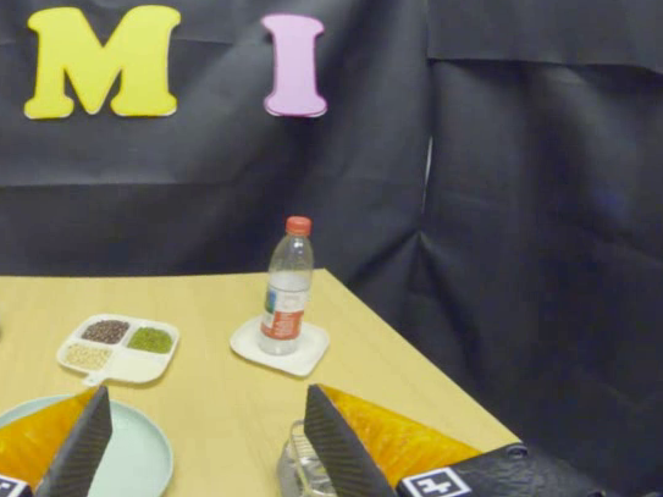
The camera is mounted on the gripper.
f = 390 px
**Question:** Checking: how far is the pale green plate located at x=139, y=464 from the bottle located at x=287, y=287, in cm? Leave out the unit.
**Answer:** 31.8

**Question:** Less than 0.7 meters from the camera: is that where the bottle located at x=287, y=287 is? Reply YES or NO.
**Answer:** YES.

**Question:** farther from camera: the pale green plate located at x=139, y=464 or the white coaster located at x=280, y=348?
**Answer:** white coaster

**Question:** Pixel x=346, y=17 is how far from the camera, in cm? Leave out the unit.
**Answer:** 89.1

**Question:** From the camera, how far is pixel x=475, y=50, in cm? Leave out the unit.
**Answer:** 88.2

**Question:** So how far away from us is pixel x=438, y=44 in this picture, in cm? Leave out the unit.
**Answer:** 97.1

